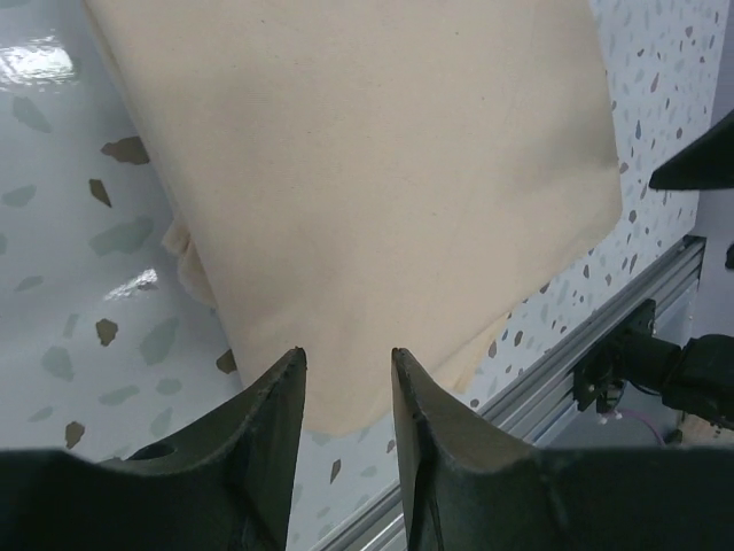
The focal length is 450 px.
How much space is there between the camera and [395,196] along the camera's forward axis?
0.660ft

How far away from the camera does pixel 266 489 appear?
8.2 cm

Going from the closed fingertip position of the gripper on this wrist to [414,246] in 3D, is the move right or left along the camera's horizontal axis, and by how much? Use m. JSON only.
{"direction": "right", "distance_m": 0.027}

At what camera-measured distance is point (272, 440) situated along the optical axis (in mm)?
89

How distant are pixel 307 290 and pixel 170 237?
0.189ft

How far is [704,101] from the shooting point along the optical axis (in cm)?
58.6

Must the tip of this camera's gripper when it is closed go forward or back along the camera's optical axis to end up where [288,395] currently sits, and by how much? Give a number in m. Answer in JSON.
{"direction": "back", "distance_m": 0.040}

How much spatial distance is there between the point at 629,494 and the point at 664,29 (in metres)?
0.588

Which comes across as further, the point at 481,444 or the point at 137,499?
the point at 481,444

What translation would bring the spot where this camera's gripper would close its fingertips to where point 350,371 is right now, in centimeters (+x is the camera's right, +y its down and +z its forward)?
(-0.3, 1.9, 6.1)

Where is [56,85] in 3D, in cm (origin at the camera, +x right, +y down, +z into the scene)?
(-11.8, -7.2, 16.4)

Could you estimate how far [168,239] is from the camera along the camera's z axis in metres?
0.174

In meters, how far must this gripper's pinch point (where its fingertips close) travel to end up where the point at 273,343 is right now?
0.050

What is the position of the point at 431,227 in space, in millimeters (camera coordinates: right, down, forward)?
(28, -25, 219)

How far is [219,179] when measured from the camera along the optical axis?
0.517 feet

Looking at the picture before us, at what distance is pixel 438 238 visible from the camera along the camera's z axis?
0.223 meters

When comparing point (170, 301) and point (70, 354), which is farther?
point (170, 301)

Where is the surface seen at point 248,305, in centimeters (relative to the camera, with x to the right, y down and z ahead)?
(-4.9, 1.0, 17.4)

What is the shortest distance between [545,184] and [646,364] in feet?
1.239

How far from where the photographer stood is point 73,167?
6.84 inches

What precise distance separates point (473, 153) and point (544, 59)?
73mm

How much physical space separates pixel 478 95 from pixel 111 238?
0.590ft

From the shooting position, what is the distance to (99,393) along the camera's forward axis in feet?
0.655

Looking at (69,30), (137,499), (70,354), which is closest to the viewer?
(137,499)

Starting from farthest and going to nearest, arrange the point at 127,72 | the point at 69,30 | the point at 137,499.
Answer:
the point at 69,30, the point at 127,72, the point at 137,499

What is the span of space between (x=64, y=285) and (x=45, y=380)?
42 mm

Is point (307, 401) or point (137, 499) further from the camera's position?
point (307, 401)
